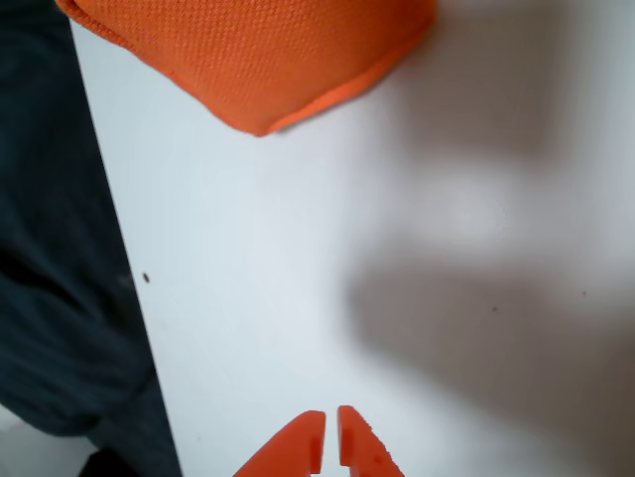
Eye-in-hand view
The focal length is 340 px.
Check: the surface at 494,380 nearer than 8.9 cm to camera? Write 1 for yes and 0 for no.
0

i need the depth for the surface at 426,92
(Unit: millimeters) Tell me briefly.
In this image, the depth of the surface at 426,92 is roughly 108 mm.

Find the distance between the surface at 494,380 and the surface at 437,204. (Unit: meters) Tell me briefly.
The distance separating the surface at 494,380 and the surface at 437,204 is roughly 0.07 m.

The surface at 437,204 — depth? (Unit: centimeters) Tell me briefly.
In this image, the depth of the surface at 437,204 is roughly 12 cm.

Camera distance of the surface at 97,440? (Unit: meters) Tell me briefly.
The surface at 97,440 appears at a camera distance of 0.93 m.

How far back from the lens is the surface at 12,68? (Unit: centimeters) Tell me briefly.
The distance from the camera to the surface at 12,68 is 30 cm.

